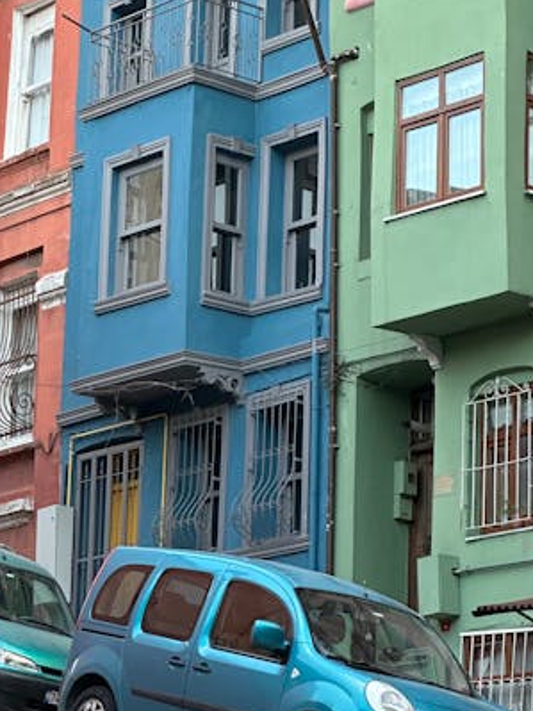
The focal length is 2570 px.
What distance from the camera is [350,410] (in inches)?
1129

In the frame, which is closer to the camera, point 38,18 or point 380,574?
point 380,574

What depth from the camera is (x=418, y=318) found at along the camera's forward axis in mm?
26717

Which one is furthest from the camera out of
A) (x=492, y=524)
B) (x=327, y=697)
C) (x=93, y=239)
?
(x=93, y=239)

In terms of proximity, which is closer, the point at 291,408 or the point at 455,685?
the point at 455,685

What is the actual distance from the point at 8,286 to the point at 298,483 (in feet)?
22.5

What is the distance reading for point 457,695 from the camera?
19981mm

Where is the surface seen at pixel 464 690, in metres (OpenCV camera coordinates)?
(1.58, 2.68, 20.66)

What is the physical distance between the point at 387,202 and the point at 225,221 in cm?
371

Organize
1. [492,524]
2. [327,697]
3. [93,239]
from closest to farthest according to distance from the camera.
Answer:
1. [327,697]
2. [492,524]
3. [93,239]

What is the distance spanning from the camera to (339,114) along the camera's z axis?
97.3 ft

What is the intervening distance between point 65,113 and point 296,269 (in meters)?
5.00

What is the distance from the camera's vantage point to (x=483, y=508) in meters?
26.8

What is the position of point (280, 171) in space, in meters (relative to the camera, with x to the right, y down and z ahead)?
(0.17, -2.20, 30.69)

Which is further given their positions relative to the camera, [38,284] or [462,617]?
[38,284]

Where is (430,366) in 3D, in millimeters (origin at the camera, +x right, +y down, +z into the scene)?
(1783, 116, 27956)

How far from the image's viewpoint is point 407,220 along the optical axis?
27.0m

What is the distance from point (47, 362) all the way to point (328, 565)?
628 cm

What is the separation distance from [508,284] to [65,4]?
35.1 ft

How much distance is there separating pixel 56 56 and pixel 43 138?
114 cm

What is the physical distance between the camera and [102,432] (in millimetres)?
31895

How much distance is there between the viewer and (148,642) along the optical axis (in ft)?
69.5

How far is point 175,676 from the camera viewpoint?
68.0 ft
